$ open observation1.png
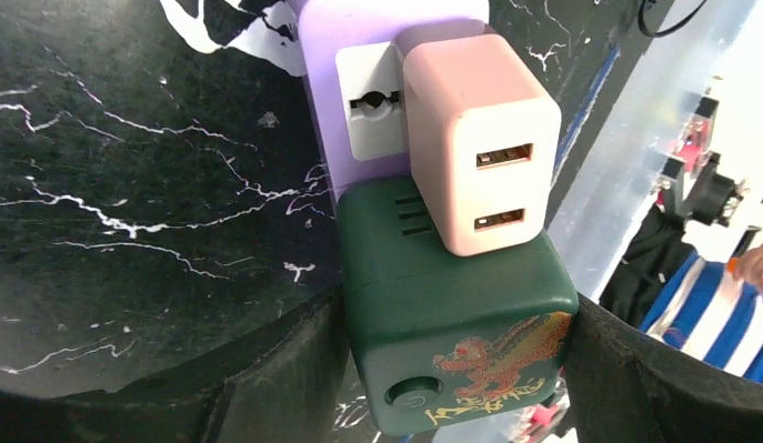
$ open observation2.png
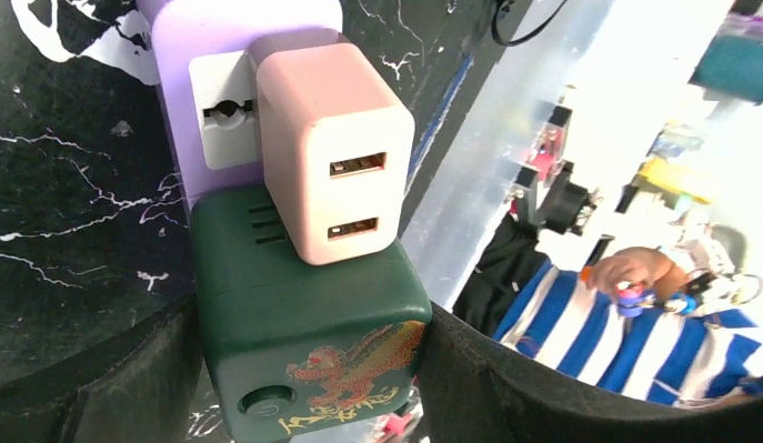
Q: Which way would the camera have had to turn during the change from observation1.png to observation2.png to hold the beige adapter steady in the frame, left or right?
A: left
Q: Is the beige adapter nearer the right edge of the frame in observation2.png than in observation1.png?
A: no
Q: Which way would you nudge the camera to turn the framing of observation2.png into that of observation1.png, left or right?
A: left
